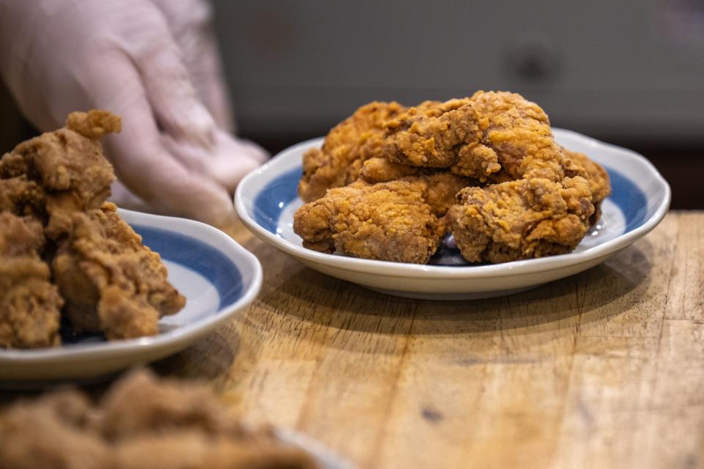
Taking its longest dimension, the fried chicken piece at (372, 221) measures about 7 centimeters.
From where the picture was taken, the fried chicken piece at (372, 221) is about 62 centimeters away.
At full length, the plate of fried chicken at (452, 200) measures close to 20 centimeters.
